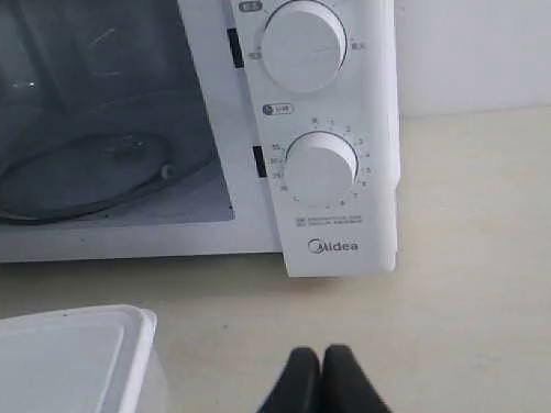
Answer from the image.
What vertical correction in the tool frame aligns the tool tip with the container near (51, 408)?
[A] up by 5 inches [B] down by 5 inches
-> B
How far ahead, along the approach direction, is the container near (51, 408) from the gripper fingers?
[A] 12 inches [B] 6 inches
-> B
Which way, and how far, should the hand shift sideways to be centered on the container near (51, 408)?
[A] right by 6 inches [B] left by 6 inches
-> B
